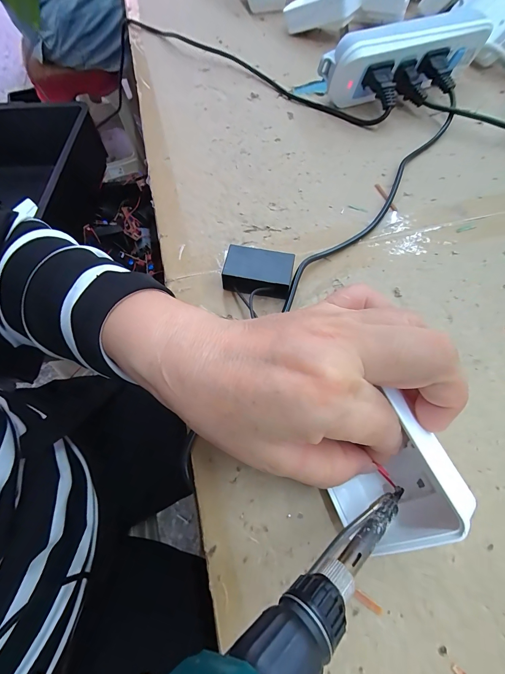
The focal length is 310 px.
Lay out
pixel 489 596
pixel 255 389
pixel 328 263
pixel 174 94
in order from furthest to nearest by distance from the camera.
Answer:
pixel 174 94 → pixel 328 263 → pixel 489 596 → pixel 255 389

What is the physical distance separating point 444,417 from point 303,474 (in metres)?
0.065

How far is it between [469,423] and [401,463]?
0.062 metres

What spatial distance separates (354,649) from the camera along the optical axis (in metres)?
0.139

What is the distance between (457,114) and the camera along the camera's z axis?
0.310m

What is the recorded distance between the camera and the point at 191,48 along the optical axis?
390 mm

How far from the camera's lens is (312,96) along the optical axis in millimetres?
341

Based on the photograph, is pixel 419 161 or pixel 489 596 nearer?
pixel 489 596

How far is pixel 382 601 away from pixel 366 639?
0.055ft

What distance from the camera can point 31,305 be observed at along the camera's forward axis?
0.201 m

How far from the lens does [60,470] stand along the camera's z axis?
0.284 metres

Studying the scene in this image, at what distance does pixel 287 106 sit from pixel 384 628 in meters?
0.434

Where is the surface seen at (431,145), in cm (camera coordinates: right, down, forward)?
(17.6, -18.8, 30.3)

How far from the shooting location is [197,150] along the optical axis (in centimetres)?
30.6

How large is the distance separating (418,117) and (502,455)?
33.6 cm

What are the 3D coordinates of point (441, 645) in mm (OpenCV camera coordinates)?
(86, 140, 139)

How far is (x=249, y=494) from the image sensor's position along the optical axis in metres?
0.168

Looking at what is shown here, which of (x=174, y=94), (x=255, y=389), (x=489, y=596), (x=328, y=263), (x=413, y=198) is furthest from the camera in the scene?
(x=174, y=94)

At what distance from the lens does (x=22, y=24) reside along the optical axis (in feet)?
3.077

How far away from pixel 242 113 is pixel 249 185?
0.120 m

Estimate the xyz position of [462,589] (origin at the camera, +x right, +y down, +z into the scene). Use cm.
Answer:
(10.1, 12.2, 14.8)

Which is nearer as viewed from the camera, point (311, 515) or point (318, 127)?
point (311, 515)

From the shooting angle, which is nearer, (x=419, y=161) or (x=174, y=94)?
(x=419, y=161)
